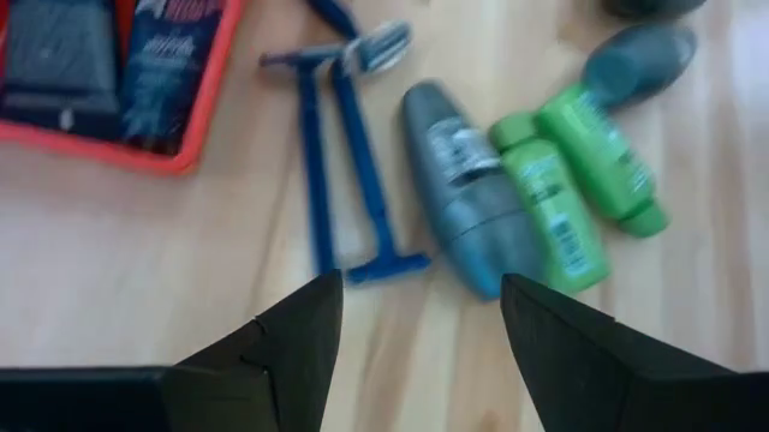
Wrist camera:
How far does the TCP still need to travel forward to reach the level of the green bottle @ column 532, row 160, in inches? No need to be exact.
About 4 in
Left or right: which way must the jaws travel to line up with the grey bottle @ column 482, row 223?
Right
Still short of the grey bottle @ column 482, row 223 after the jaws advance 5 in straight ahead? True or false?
False
